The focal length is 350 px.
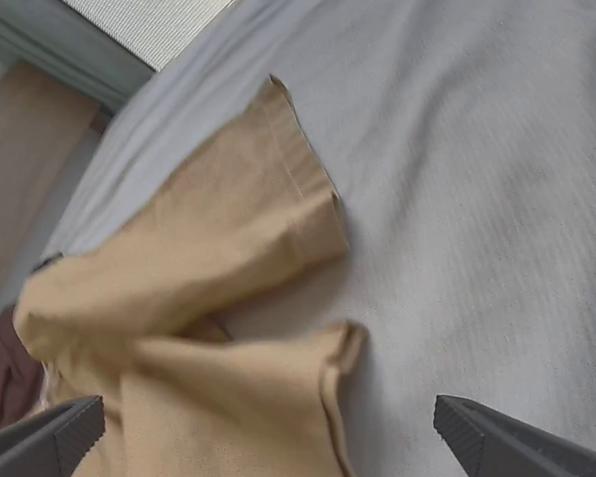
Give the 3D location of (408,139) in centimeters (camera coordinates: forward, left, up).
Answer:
(17.8, -5.8, 5.1)

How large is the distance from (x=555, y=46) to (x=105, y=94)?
4.800 feet

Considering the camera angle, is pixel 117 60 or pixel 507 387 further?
pixel 117 60

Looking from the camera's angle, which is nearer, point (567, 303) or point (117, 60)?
point (567, 303)

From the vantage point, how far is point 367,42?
254 mm

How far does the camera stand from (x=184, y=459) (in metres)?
0.161

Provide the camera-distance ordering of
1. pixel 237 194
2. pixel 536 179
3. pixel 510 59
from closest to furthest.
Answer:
1. pixel 536 179
2. pixel 510 59
3. pixel 237 194

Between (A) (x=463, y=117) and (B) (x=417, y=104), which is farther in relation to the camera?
(B) (x=417, y=104)

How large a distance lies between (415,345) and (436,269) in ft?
0.100

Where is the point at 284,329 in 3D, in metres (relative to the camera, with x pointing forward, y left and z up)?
(0.177, 0.006, -0.046)

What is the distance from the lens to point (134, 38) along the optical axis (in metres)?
1.140

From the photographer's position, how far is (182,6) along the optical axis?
104.9 cm

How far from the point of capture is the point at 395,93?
0.666 ft

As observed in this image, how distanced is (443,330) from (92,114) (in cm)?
148.6

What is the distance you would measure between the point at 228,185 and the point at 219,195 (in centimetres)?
1.3

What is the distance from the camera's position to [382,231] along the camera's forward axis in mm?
164

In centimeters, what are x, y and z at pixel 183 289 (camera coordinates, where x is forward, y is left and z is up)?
(17.8, 5.9, -2.7)

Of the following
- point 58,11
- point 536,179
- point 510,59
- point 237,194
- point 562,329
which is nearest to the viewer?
point 562,329

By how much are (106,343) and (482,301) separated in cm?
22.1

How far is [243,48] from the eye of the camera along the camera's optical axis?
1.590 ft

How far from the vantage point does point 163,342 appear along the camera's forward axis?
18.2 centimetres

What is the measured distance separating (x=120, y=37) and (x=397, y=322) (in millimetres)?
1454

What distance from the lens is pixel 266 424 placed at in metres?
0.143
